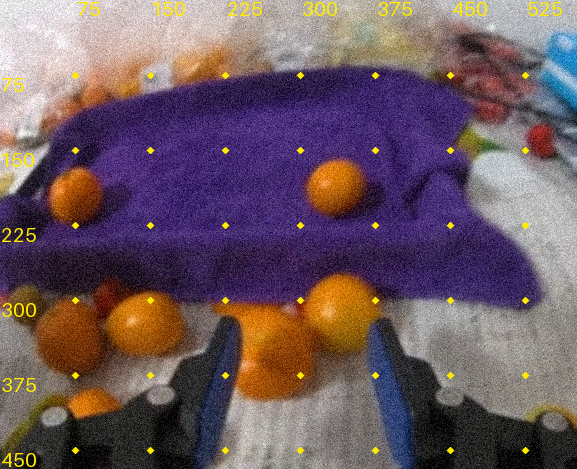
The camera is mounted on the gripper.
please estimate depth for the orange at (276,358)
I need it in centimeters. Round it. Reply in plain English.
The orange at (276,358) is at a depth of 14 centimetres.
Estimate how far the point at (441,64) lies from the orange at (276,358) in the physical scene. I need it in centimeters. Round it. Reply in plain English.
Straight-line distance, the orange at (276,358) to the point at (441,64): 25 centimetres.
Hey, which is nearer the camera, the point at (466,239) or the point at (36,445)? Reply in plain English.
Between the point at (466,239) and the point at (36,445), the one that comes first in depth is the point at (36,445).
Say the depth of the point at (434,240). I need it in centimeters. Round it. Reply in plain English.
The point at (434,240) lies at roughly 15 centimetres from the camera.
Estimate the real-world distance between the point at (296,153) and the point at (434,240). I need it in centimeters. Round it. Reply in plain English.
A straight line from the point at (296,153) to the point at (434,240) would be 14 centimetres long.
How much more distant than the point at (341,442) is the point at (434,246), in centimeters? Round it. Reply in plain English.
Subtracting the depth of the point at (341,442) from that of the point at (434,246) gives 2 centimetres.
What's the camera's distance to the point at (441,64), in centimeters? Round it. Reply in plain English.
Looking through the camera, the point at (441,64) is about 25 centimetres away.
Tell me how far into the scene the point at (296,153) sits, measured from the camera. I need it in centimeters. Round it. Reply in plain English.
The range from the camera to the point at (296,153) is 27 centimetres.
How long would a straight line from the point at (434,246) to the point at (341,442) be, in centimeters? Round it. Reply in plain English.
Measured in 3D, the distance from the point at (434,246) to the point at (341,442) is 9 centimetres.
